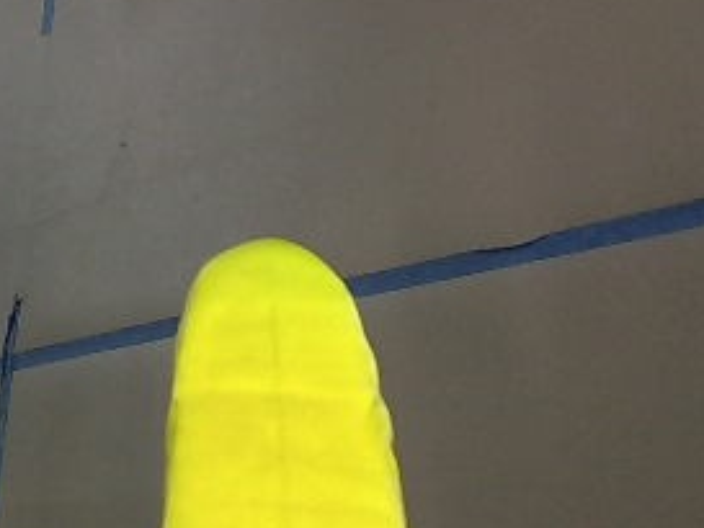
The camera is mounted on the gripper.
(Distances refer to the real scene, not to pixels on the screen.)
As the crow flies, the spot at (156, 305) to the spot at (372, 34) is 6.4 inches.
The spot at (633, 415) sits 16.4 inches from the camera.
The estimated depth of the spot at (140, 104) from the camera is 24.8 inches.
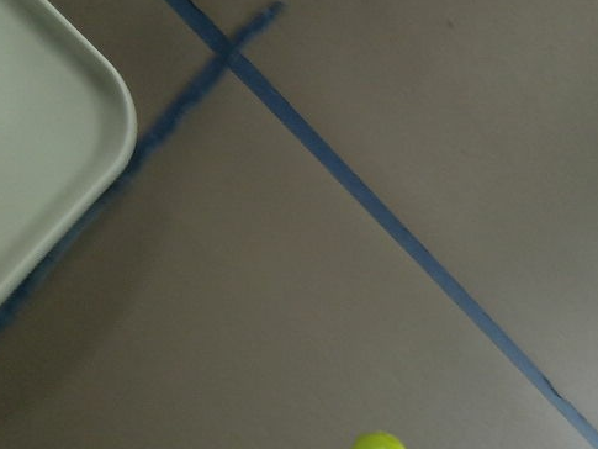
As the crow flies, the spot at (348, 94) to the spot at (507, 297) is 6.8 inches.
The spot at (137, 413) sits 11.4 inches from the camera.
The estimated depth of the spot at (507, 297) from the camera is 14.7 inches.
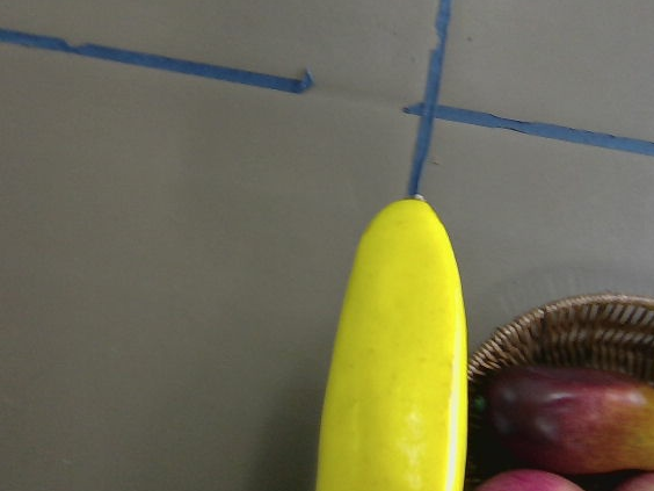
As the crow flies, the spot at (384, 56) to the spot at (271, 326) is 8.3 inches.
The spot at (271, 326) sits 14.8 inches from the camera.
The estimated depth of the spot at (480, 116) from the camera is 15.0 inches.
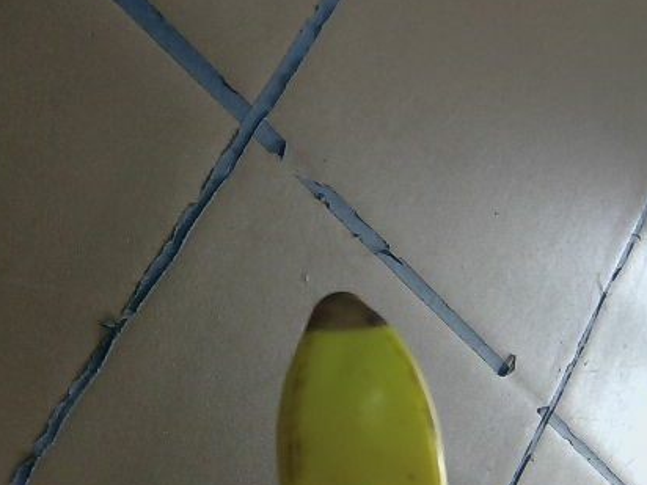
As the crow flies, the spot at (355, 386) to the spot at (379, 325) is 0.6 inches.
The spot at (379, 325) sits 5.7 inches from the camera.
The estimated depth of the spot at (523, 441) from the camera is 22.9 inches.
